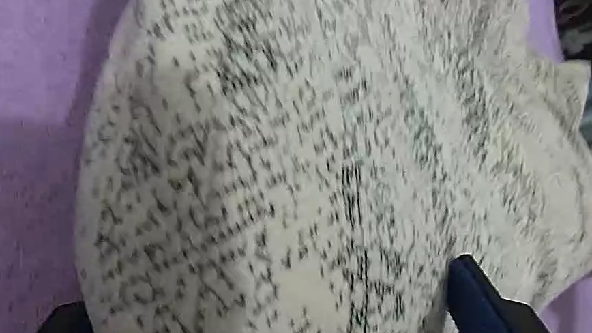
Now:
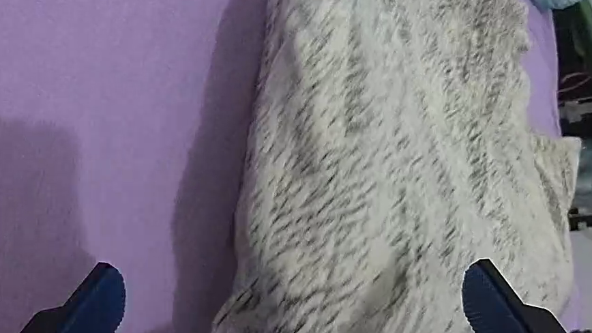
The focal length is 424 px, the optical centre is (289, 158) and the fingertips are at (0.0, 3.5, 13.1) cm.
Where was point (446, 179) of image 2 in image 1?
[428, 136]
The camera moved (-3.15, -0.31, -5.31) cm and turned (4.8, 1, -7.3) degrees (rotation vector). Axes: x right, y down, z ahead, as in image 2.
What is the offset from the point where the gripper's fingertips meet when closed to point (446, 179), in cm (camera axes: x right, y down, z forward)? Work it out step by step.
Match in image 1: (428, 136)
Lens distortion: too large to triangulate
Estimated depth ≈ 19.1 cm
Right of the camera ≈ 7.4 cm
Down from the camera ≈ 1.0 cm
From the fingertips = (right, down, depth) − fingertips = (7.4, 1.0, 19.1) − (0.0, 3.5, 13.1) = (7.4, -2.5, 6.0) cm
Would closing now pinch that exact spot? no
